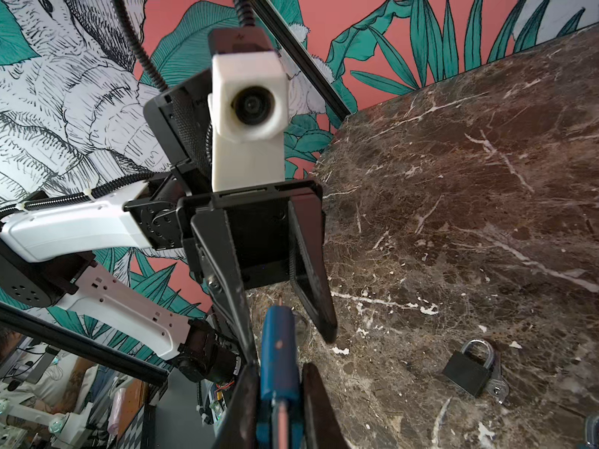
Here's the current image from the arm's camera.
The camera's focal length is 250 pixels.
**How far away from the viewer does the spot at column 313, row 126 sit, in inches?**
34.9in

**What's the distance from my viewpoint to the spot at column 74, row 241, in inches?**
10.5in

**What's the distance from my viewpoint to the spot at column 404, row 402, in inches?**
11.3in

**How distant is the spot at column 313, row 126 from the spot at column 470, row 147, in inches?**
21.4in

**Compute the depth difference, the spot at column 8, row 114 minus the spot at column 397, row 316. Measure in inches.**
6.2in

**Say the depth of the spot at column 526, row 105. Measure in inches.**
16.2in

